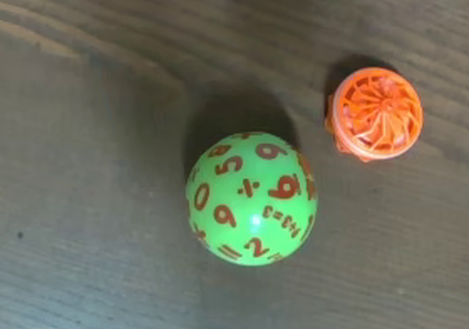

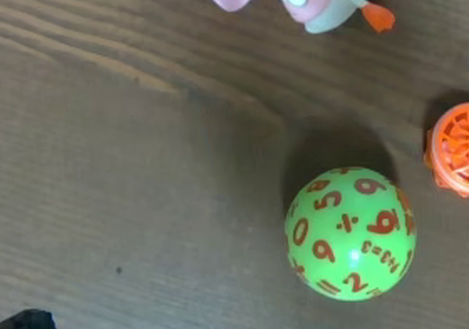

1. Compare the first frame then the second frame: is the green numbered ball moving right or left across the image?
right
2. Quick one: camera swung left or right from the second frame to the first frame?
right
